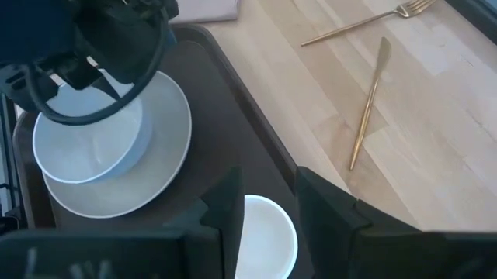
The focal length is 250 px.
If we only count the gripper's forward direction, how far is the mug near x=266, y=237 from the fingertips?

10.3cm

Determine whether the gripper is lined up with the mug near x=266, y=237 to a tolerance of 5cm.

no

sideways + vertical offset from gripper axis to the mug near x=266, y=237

0.8cm right, 12.2cm down

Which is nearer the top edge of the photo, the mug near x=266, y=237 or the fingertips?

the fingertips

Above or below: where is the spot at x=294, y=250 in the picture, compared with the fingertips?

below

